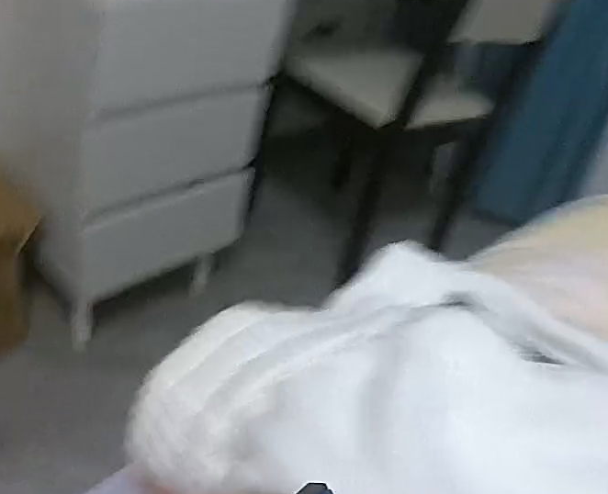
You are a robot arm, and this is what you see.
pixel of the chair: (433, 62)
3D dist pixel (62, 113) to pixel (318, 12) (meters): 0.99
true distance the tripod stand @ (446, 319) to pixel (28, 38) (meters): no tripod stand in this image
